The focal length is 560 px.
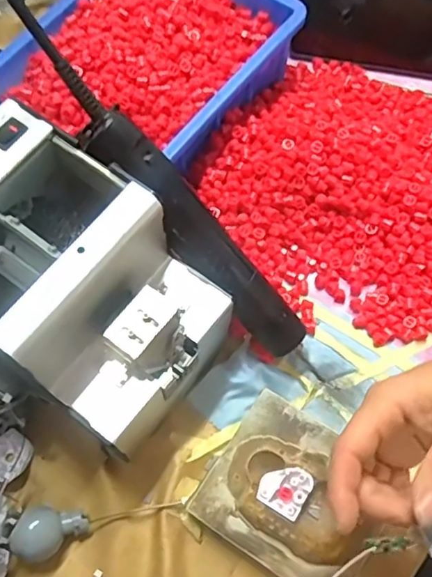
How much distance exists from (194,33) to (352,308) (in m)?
0.265

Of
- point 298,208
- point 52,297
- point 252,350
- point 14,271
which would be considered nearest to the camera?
point 52,297

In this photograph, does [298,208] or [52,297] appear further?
[298,208]

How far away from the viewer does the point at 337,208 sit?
0.473 m

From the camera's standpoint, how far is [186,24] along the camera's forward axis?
0.501 metres

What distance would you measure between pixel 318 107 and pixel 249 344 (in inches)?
8.74

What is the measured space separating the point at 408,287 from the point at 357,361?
0.241 feet

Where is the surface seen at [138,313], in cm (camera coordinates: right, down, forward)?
(-4.7, 1.6, 34.0)

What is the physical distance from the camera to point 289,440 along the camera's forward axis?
38.4cm

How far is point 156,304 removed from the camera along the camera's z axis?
347 millimetres

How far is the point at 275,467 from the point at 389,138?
0.292 meters

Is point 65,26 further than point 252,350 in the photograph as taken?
Yes

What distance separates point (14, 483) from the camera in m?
0.394

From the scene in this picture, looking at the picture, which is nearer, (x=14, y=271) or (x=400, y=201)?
(x=14, y=271)

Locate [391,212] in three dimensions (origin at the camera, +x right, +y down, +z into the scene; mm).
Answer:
(141, -59, 465)

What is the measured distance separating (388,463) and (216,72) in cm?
33.4

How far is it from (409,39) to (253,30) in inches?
14.91

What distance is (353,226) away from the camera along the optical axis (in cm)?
47.1

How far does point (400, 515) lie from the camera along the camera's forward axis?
277 millimetres

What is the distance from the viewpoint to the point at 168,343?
1.161 ft

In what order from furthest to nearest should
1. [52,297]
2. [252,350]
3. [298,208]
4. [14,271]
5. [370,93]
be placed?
[370,93] > [298,208] > [252,350] > [14,271] > [52,297]

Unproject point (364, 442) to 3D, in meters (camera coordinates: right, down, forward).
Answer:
(0.075, 0.078, 0.280)

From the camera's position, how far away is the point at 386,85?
1.790ft
